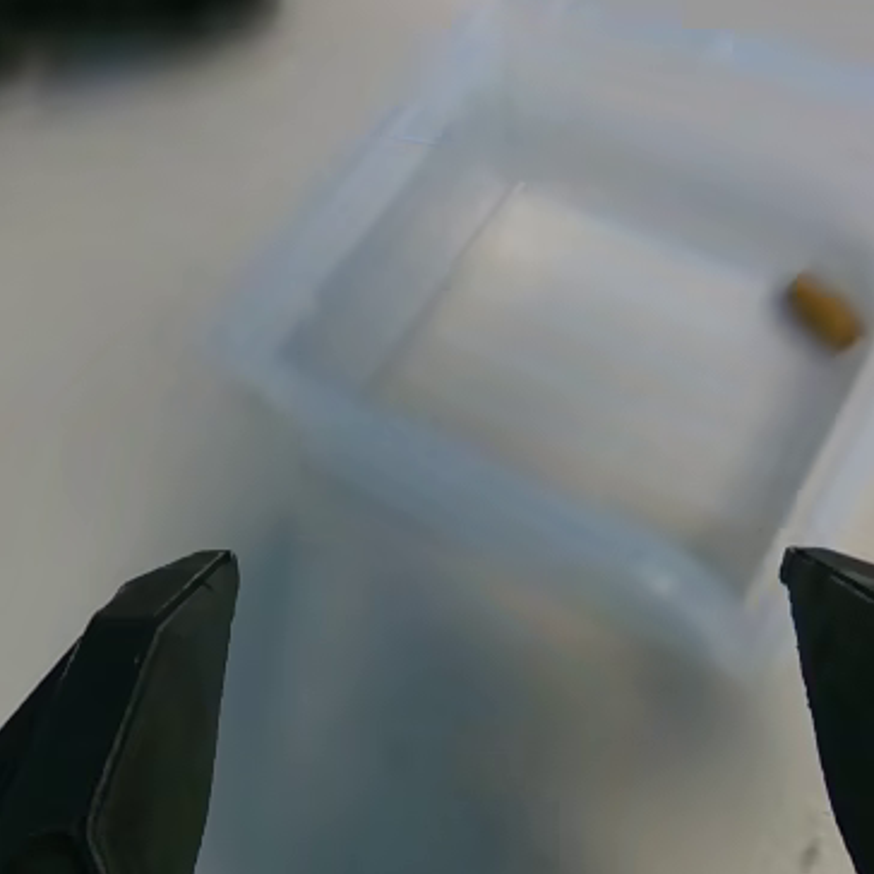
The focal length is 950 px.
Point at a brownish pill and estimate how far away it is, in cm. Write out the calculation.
Location: (817, 306)
Edge pixels: (789, 284), (858, 339)
Size in the image = √((858 − 789)² + (339 − 284)²) = 88 px
Actual size ≈ 1.9 cm
Depth = focal length × actual size ÷ size in the image = 950 × 1.9 ÷ 88 = 20.5 cm
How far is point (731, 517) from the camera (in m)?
0.189
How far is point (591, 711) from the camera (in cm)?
18.0
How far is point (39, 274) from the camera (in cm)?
25.6
